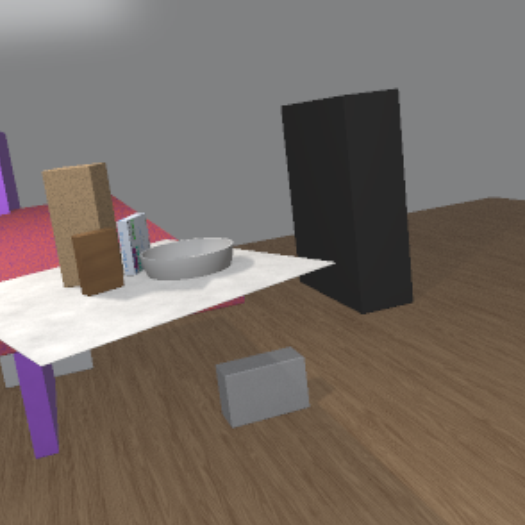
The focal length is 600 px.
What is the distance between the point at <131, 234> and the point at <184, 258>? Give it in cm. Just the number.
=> 12
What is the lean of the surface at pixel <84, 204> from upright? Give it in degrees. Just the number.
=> 1
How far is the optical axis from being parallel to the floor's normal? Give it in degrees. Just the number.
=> 77
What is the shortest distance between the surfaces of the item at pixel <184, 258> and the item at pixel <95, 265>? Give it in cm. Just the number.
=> 4
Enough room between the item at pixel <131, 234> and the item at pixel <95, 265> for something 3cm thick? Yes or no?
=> Yes.
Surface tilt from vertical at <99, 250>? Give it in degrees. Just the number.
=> 0
